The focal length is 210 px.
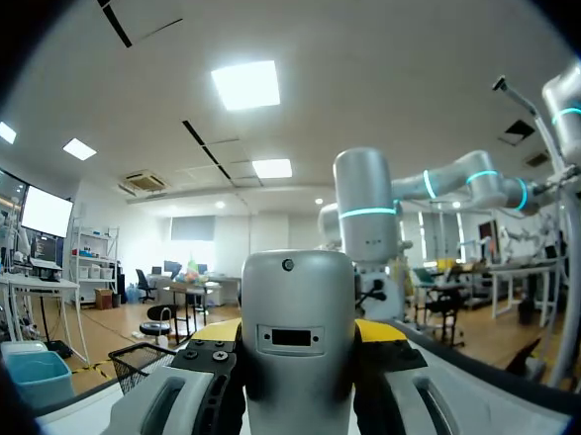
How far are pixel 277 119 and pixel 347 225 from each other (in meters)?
2.31

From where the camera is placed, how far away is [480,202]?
45.0cm

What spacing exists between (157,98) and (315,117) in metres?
1.81

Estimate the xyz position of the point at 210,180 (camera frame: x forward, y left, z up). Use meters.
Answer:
(3.809, 1.547, 0.729)

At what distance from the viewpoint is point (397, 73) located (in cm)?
145.2

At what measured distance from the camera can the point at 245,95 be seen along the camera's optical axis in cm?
179.8

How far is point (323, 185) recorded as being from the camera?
4118 millimetres

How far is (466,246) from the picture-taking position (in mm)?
3755

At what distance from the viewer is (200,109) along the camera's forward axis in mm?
1965

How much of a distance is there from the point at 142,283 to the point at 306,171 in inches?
181.95

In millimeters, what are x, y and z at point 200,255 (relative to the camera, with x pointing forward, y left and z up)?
(4836, 2255, -917)

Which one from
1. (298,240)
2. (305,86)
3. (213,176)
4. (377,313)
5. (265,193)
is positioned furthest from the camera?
(298,240)

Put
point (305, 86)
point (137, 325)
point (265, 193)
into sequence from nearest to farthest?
point (305, 86) < point (137, 325) < point (265, 193)

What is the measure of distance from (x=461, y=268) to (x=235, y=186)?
4.58 m

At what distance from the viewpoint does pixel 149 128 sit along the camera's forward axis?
2053 mm

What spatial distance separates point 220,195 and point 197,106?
2509 millimetres

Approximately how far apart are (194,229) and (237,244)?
1.26 meters

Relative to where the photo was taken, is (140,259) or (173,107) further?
(140,259)

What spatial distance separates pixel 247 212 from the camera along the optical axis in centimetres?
515.8

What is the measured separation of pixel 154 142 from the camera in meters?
2.38

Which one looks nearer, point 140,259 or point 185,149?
point 185,149

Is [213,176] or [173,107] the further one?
[213,176]

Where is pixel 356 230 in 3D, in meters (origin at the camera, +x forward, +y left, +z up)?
(0.303, -0.099, -0.019)
